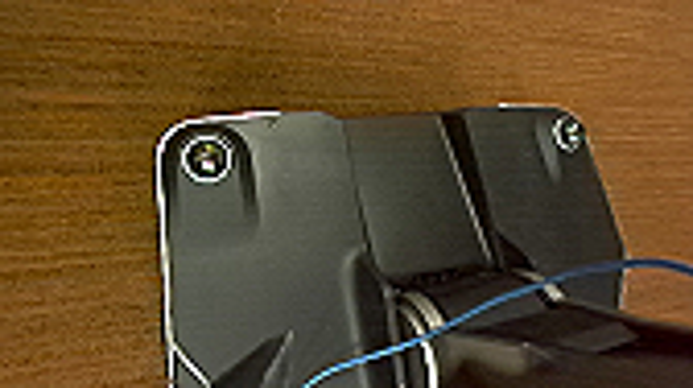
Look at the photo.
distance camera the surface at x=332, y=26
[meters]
0.755 m
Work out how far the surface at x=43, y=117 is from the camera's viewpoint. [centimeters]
62.8 cm
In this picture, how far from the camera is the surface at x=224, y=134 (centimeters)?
44.6 cm
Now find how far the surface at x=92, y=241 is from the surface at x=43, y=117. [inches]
8.8 in
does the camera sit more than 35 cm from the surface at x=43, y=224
yes
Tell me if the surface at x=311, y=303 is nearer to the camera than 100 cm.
yes
